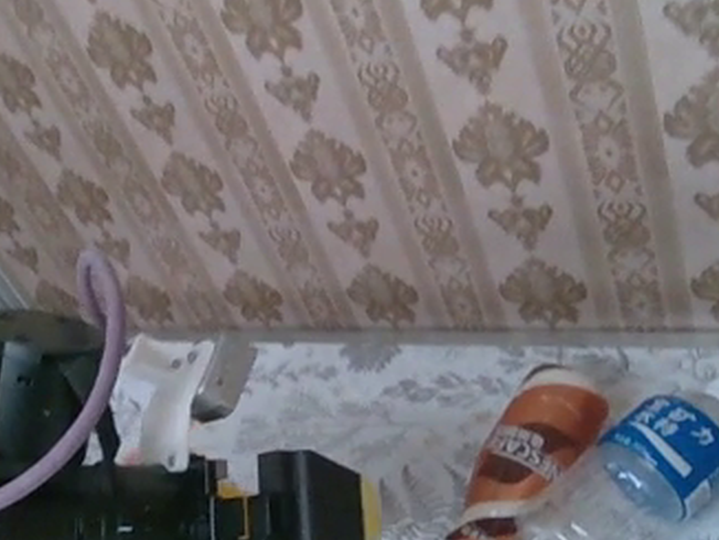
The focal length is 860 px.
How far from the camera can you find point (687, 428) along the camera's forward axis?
20.14 inches

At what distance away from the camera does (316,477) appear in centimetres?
40.0

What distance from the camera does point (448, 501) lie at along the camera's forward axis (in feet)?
1.97

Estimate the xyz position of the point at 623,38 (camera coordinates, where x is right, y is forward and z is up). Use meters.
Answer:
(0.158, 0.550, 0.140)

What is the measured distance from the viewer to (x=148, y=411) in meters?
0.44

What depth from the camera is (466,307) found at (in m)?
0.75

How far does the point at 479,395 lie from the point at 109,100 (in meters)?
0.40

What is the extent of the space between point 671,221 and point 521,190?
0.10m

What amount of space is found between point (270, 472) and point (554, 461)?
0.722 feet

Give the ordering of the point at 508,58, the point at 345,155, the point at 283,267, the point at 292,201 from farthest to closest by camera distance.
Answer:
the point at 283,267 > the point at 292,201 > the point at 345,155 > the point at 508,58

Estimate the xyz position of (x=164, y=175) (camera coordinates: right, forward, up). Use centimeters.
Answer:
(-17.8, 77.2, 8.6)

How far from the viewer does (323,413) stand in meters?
0.71

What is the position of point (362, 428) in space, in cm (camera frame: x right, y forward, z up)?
(0.2, 68.5, -12.6)

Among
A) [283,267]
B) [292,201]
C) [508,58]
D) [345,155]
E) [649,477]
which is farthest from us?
[283,267]

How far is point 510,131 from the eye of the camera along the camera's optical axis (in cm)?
61.9

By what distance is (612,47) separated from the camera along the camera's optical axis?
55.6cm

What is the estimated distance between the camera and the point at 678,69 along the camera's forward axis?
552 mm

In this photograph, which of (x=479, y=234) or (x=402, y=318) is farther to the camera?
(x=402, y=318)

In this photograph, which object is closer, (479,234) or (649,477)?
(649,477)

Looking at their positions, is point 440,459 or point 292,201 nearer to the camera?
point 440,459

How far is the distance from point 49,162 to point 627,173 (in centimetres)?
52.5

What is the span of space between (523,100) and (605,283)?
16.5cm

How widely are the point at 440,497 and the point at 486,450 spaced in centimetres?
7.0
